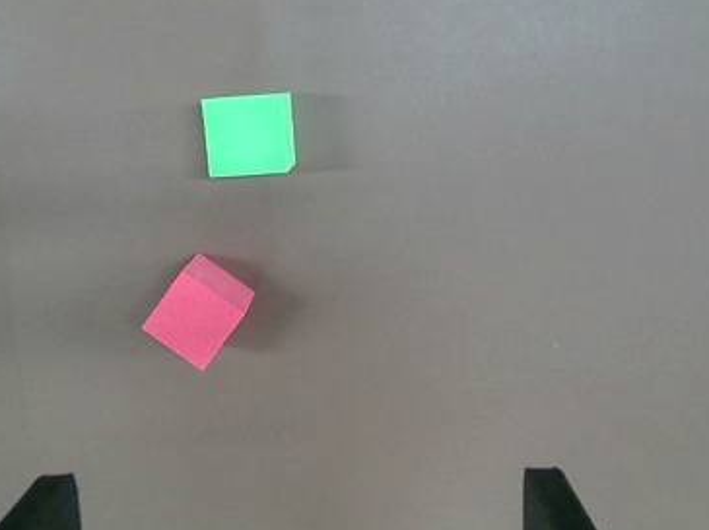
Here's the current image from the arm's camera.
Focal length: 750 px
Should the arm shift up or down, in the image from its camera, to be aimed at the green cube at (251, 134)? up
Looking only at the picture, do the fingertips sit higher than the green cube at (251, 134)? no
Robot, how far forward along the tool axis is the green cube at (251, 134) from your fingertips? 41.5 cm
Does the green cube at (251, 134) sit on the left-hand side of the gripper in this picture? yes
